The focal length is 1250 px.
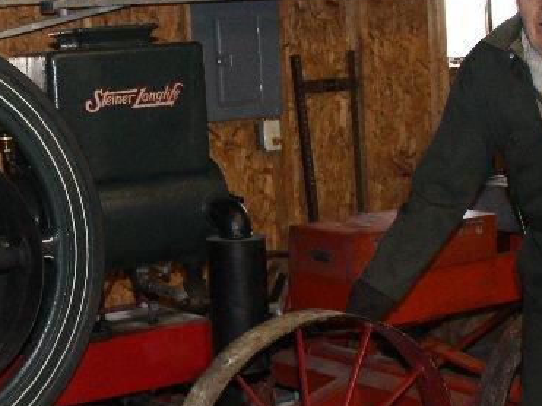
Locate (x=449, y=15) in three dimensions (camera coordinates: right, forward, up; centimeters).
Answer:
(101, 753, 107)

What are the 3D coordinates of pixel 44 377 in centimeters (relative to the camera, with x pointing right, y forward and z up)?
(-56, 304, -43)

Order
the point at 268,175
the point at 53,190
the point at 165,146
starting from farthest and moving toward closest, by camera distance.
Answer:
the point at 268,175, the point at 165,146, the point at 53,190

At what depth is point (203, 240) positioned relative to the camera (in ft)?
11.8

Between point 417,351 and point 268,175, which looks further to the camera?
point 268,175

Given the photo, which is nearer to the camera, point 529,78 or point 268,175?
point 529,78

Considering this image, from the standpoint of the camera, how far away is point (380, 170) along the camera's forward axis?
699cm

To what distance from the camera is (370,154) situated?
6.95m

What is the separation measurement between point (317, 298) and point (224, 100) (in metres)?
2.19

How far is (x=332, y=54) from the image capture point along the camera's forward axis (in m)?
6.81

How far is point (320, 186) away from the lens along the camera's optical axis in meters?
6.81

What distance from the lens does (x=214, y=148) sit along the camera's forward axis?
6433 mm

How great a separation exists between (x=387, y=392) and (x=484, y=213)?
31.9 inches

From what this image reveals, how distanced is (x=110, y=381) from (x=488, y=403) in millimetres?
1154

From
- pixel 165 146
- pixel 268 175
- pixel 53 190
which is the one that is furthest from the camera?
pixel 268 175

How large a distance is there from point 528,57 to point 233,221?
0.87m

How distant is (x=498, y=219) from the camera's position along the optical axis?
503cm

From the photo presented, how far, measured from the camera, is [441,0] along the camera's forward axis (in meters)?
7.14

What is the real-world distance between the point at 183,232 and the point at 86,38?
24.3 inches

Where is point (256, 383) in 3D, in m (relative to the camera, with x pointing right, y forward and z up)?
(-0.04, 3.76, -0.54)

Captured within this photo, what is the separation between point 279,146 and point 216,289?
124 inches

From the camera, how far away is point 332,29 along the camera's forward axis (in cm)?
679
